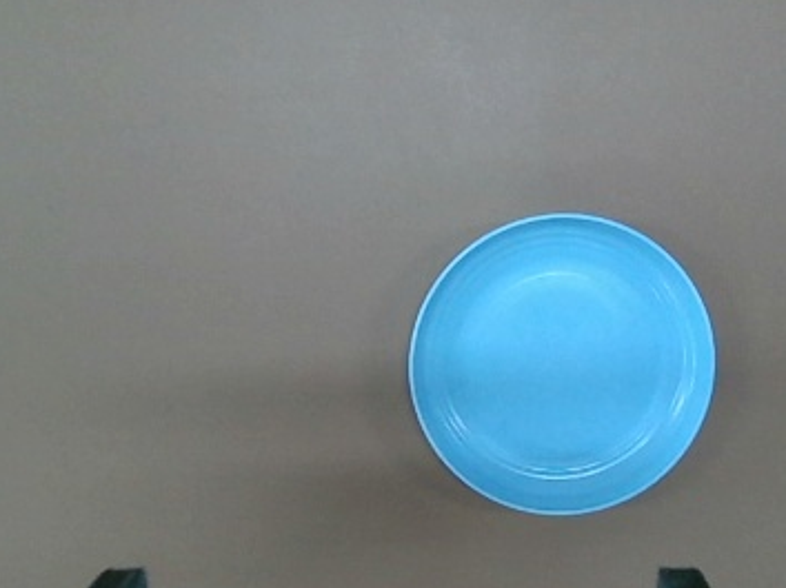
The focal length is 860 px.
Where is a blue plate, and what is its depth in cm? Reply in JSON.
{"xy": [565, 340], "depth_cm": 57.0}
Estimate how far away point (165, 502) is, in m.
0.580
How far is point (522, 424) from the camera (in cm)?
57.3
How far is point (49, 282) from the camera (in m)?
0.567
